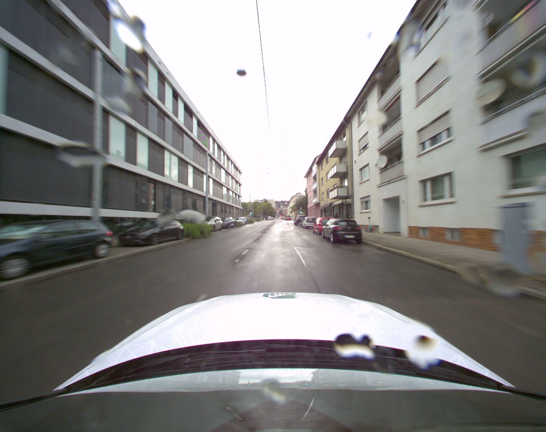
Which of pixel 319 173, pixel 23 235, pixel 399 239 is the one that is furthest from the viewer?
pixel 319 173

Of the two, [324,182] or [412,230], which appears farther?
[324,182]

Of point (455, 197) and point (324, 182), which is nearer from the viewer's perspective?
point (455, 197)

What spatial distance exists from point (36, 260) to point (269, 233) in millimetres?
14116

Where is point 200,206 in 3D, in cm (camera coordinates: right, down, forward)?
(-1136, -117, 3048)

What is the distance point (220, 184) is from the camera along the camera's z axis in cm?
4048

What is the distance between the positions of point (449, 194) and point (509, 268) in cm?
575

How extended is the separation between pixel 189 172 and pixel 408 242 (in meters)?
25.4

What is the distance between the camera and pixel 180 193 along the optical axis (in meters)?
24.4

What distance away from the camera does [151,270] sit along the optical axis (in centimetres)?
607

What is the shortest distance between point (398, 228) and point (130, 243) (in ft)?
56.5

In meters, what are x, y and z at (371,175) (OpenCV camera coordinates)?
(7.94, -3.26, 17.05)

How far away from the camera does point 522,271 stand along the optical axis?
466cm

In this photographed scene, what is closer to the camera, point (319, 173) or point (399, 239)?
point (399, 239)

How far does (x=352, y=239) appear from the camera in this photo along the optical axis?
37.4 ft

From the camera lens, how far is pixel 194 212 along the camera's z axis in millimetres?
28164

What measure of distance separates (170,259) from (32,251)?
3.48m

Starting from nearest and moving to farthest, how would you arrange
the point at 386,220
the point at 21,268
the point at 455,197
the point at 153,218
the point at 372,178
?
the point at 21,268 < the point at 455,197 < the point at 386,220 < the point at 372,178 < the point at 153,218

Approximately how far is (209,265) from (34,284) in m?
4.02

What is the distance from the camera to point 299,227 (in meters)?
29.6

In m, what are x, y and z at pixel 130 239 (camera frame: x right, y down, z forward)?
(-7.63, 1.26, 10.63)

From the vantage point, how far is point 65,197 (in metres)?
11.3

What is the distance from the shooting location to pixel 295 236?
15873 millimetres
